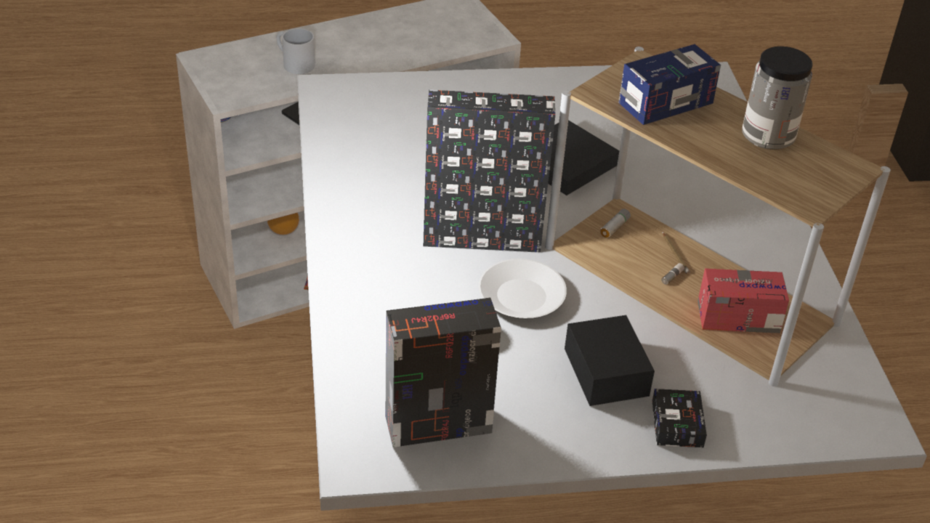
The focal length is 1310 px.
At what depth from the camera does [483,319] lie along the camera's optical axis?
181.5 centimetres

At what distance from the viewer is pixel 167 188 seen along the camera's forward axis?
3.865 meters

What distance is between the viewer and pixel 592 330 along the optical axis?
2.044 m

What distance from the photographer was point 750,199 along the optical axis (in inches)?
94.82

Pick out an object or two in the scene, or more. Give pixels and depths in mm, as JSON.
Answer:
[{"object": "box", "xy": [487, 170], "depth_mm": 2153}]

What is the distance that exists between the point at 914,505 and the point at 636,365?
142.3cm

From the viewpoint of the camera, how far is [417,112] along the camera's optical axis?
2.570m

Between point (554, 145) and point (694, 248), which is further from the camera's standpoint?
point (554, 145)

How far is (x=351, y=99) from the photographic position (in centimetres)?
259.5

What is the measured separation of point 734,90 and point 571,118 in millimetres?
363

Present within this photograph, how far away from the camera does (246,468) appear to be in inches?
121.38

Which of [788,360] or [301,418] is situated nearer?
[788,360]

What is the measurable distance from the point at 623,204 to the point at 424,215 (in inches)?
15.24

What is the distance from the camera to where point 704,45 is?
4.609 meters

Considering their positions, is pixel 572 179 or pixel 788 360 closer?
pixel 788 360

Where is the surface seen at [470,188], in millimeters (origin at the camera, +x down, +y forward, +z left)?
(-122, 2179, -9)

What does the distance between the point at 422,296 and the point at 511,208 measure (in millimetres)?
212

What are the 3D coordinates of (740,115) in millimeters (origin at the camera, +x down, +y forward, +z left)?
(-229, 2045, -431)
